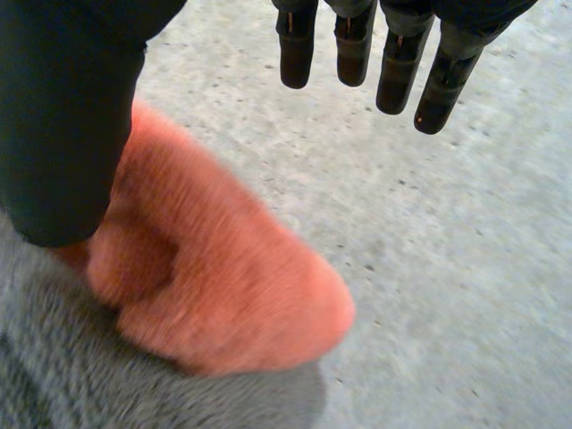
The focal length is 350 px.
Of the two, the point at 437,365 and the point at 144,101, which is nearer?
the point at 437,365

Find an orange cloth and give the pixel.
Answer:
(224,286)

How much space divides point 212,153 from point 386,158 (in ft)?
0.920

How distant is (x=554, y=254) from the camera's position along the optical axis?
52.2cm

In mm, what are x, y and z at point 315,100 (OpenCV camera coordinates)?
(54, -184, 583)

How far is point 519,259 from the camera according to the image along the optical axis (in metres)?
0.523

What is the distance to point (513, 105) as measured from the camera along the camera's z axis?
56.7 cm

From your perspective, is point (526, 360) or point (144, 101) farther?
point (144, 101)

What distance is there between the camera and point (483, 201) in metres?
0.541

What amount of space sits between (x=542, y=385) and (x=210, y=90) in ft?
2.201

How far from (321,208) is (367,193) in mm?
77

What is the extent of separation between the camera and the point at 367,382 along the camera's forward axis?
0.503 metres

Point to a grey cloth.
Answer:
[81, 385]

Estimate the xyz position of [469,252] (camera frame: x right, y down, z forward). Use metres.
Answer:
(0.282, 0.062, 0.528)

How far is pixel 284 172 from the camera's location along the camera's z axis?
0.564 metres

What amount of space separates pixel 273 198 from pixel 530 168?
407mm

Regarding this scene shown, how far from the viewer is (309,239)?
0.543 meters

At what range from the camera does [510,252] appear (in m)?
0.526

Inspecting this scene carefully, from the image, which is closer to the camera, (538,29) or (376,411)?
(376,411)
